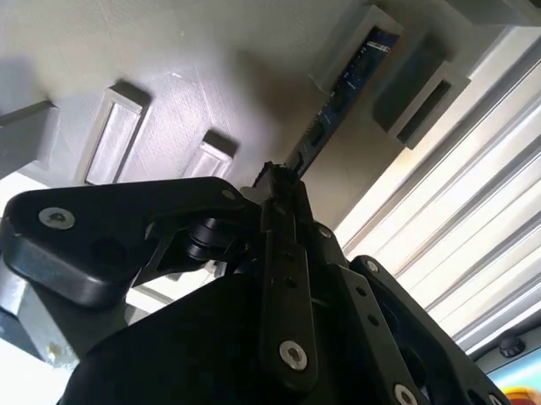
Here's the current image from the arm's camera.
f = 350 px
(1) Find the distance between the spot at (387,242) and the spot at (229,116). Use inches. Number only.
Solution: 4.8
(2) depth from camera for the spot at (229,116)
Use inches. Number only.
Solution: 6.6
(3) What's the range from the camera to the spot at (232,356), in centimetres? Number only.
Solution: 6.6
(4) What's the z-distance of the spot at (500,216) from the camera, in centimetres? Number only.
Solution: 20.3
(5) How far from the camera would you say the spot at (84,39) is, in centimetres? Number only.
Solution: 15.1
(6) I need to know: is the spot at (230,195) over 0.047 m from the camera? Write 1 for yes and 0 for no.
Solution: 1
